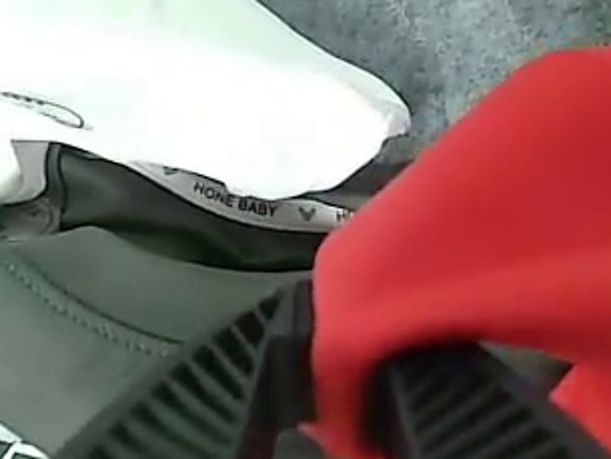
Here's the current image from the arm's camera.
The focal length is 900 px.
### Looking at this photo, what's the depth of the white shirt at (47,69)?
0.205 meters.

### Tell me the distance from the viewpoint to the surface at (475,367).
0.113 meters.

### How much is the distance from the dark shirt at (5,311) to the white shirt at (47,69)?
0.059 meters.

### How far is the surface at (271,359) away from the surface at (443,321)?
0.023 meters.

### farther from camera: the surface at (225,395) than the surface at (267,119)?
No.

